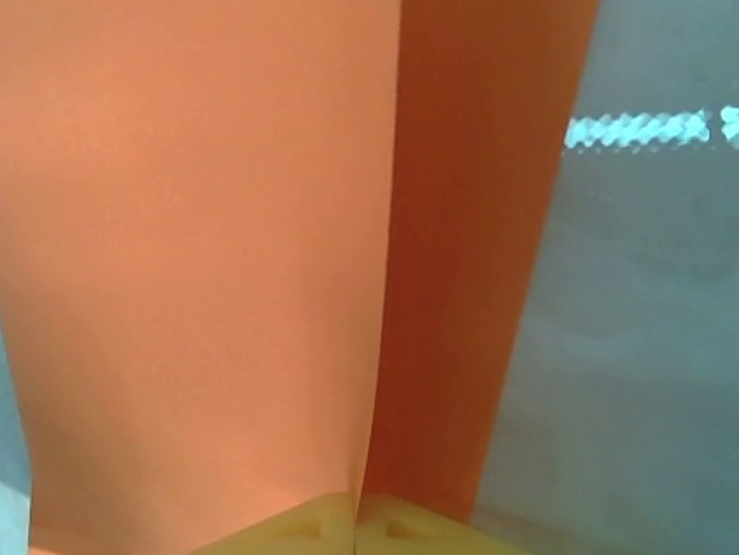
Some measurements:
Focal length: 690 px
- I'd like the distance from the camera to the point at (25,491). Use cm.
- 16.2 cm
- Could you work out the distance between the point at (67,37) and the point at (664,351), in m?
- 0.098 m
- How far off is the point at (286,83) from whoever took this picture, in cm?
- 8.7 cm
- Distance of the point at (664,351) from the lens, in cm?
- 7.2 cm
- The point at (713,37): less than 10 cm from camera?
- yes
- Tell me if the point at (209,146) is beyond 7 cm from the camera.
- yes
